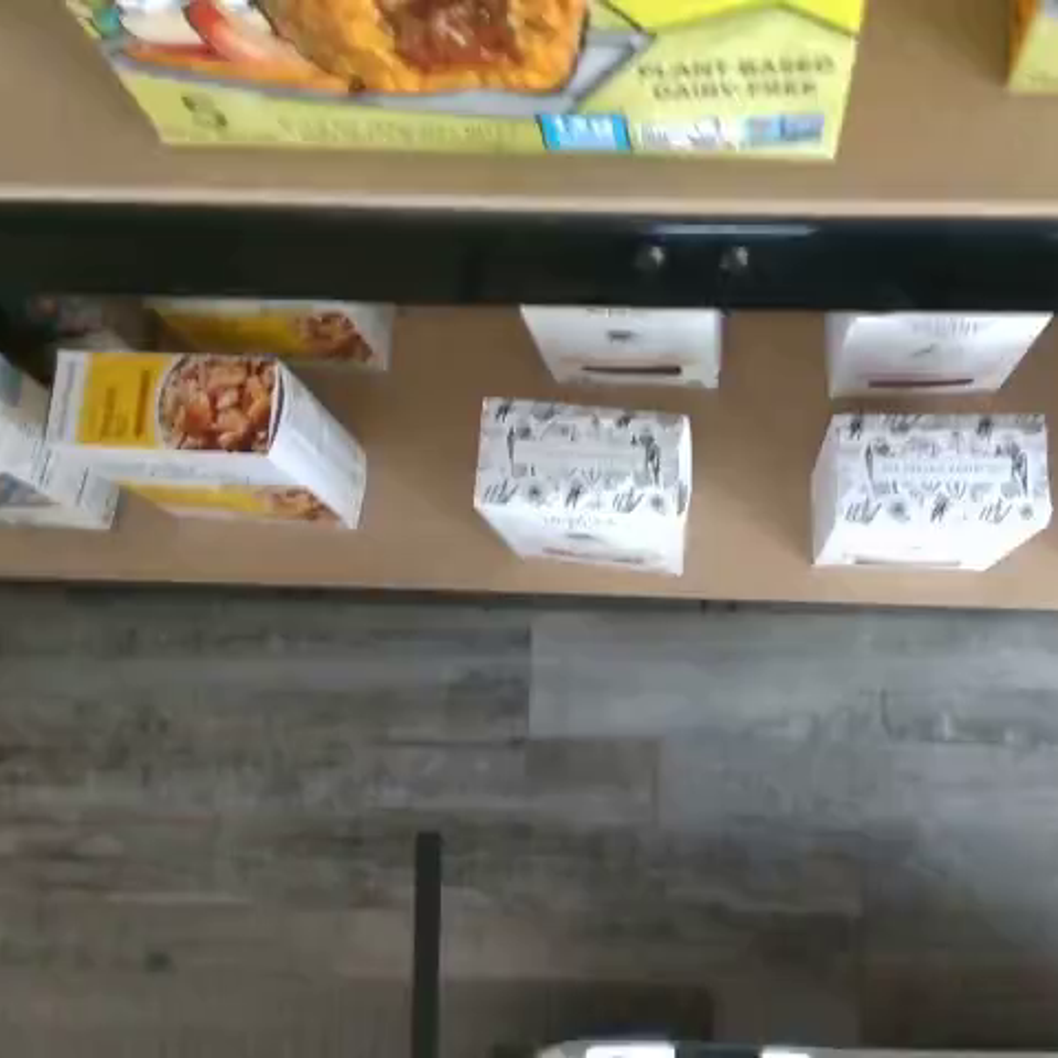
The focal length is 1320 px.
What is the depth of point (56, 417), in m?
0.771
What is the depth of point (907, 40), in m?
0.302
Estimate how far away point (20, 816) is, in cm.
100.5
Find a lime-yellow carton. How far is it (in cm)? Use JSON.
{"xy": [741, 78], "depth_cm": 26.7}
